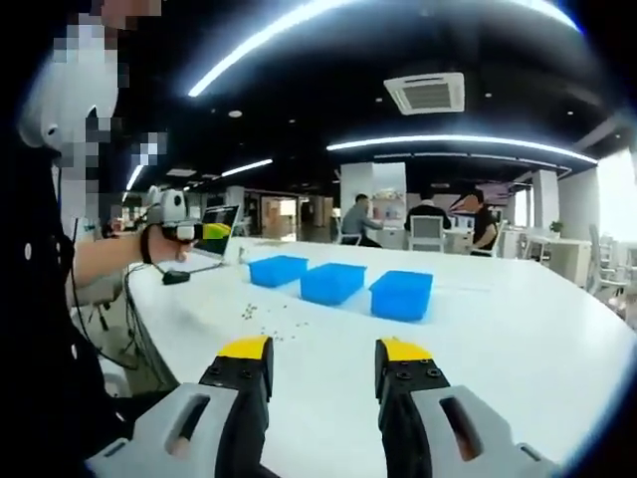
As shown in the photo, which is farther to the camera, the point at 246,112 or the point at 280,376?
the point at 246,112

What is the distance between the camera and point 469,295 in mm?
443

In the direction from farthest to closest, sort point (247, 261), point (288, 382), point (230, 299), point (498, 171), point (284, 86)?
point (498, 171) → point (284, 86) → point (247, 261) → point (230, 299) → point (288, 382)

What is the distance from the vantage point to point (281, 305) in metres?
0.439

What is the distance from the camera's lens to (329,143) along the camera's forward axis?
13.249ft

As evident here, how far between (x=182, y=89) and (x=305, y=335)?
3.149 metres

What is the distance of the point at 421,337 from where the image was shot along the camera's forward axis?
0.973ft

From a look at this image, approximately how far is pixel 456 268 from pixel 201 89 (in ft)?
9.878

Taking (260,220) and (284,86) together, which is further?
(260,220)

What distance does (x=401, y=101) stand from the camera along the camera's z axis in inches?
81.87

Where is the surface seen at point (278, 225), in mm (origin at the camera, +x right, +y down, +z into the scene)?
(-1017, -346, 4666)

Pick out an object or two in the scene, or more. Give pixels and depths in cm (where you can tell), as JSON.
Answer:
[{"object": "white table", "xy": [517, 329]}, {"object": "scattered tiny resistors", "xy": [268, 311], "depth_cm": 40.7}]

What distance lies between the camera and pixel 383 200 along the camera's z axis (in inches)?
160.45

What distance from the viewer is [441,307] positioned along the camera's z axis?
39.7cm

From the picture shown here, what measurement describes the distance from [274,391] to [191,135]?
14.676 feet

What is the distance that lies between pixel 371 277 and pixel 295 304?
0.301 m

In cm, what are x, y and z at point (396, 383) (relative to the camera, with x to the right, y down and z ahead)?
(2.8, 5.5, 6.4)

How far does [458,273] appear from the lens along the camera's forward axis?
2.086ft
